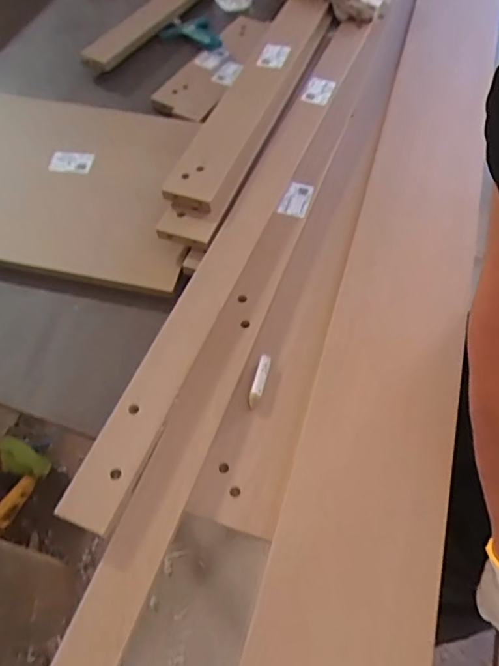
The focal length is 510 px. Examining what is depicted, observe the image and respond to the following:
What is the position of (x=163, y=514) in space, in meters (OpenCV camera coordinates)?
(-0.081, 0.172, 0.481)

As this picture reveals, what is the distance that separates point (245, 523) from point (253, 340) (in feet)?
0.645

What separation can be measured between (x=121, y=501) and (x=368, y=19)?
34.64 inches

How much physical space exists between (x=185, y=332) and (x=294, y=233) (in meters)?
0.204

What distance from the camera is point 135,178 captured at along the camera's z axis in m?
0.734

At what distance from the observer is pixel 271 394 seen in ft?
1.819

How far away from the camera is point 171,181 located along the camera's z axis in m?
0.641

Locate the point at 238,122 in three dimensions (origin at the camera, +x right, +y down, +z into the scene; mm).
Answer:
(-17, -309, 748)

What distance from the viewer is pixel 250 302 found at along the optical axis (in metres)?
0.598

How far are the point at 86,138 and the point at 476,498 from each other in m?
0.725

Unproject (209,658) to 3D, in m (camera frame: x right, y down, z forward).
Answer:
(-0.080, 0.650, 1.016)

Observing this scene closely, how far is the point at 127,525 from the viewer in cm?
46.6

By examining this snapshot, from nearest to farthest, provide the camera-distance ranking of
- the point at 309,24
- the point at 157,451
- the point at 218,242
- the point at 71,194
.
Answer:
the point at 157,451
the point at 218,242
the point at 71,194
the point at 309,24

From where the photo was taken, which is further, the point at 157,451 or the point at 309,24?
the point at 309,24

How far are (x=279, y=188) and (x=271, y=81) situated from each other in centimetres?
20.6

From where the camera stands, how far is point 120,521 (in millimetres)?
466

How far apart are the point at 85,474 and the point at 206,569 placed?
707 millimetres

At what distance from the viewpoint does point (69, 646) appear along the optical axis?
1.447 ft

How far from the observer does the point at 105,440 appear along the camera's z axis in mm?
491

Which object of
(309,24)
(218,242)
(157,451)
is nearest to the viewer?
(157,451)

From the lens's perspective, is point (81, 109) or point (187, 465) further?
point (81, 109)

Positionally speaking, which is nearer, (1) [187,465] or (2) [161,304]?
(1) [187,465]

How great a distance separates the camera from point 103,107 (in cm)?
80.4
